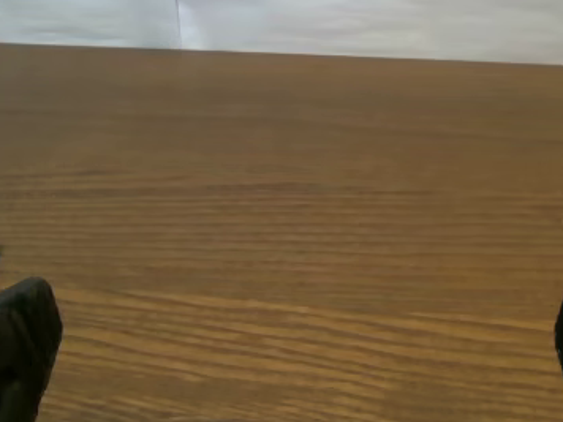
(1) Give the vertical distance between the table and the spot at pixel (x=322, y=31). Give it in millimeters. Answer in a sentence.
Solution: Its height is 30 mm.
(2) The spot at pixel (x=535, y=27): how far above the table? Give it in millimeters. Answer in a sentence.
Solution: Its height is 45 mm.
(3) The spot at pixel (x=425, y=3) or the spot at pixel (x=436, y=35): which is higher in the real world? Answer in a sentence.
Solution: It's the spot at pixel (x=425, y=3).
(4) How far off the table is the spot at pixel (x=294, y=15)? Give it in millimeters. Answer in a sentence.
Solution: Its height is 48 mm.
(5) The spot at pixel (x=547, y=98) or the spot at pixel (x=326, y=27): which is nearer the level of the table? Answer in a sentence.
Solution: The spot at pixel (x=547, y=98) is lower.
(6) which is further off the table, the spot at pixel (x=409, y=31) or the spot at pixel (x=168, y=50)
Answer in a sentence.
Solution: It's the spot at pixel (x=409, y=31).
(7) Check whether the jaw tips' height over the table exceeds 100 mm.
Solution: Yes.
